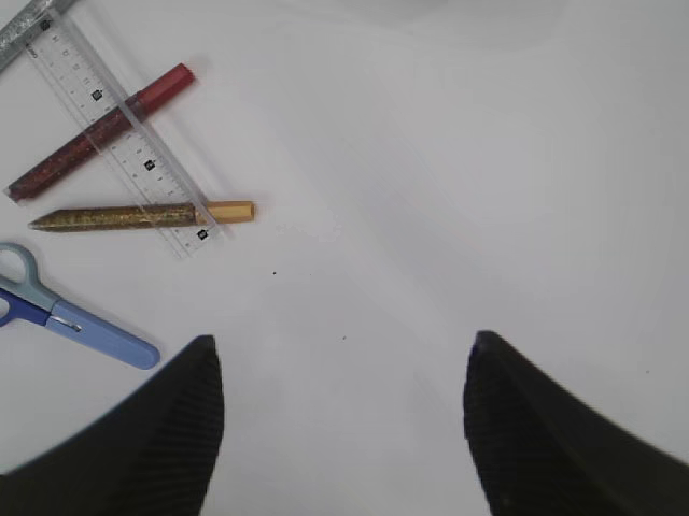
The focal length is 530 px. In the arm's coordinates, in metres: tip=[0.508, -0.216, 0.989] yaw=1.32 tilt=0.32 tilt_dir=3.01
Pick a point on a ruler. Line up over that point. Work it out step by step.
Ruler: pixel (120, 141)
Spot straight below the gripper: (348, 243)
Offset right in the image ≈ -0.134 m
Offset up in the image ≈ 0.062 m
Image right, in the arm's axes = (cos(yaw), sin(yaw)) = (cos(1.32), sin(1.32)) = (0.248, 0.969)
Image up, in the arm's axes = (-sin(yaw), cos(yaw)) = (-0.969, 0.248)
Move = offset right × image right + offset up × image up = -0.134 × (0.248, 0.969) + 0.062 × (-0.969, 0.248) = (-0.093, -0.114) m
Goal = tip + move = (0.508, -0.216) + (-0.093, -0.114) = (0.415, -0.330) m
Length of the move = √((-0.093)² + (-0.114)²) = 0.147 m
Lined up before the move (within 0.02 m)? 0.147 ≥ 0.02, so no
